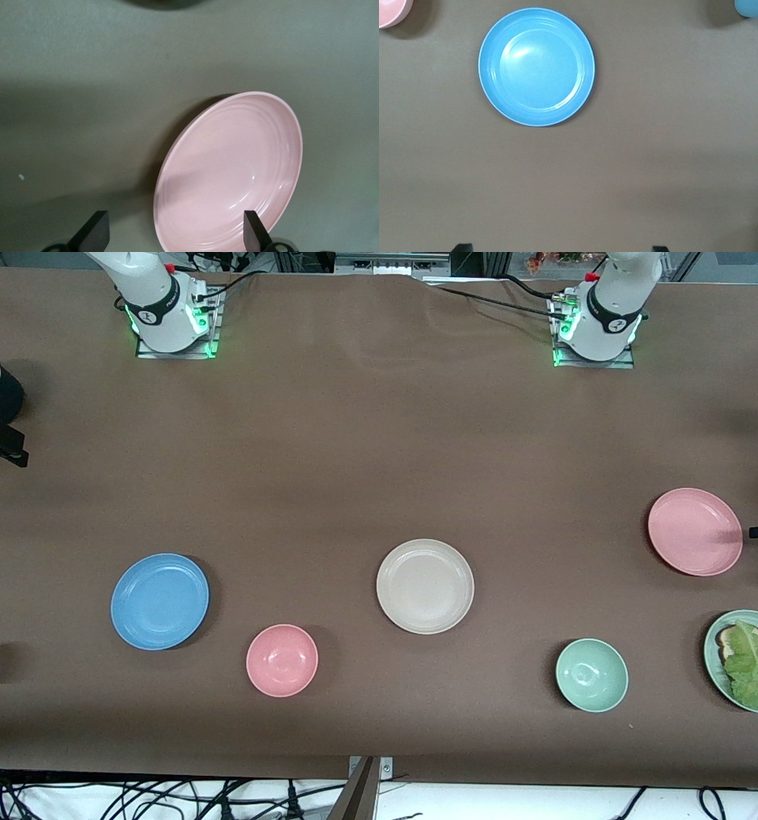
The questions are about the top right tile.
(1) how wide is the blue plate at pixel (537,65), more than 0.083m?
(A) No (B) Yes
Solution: (B) Yes
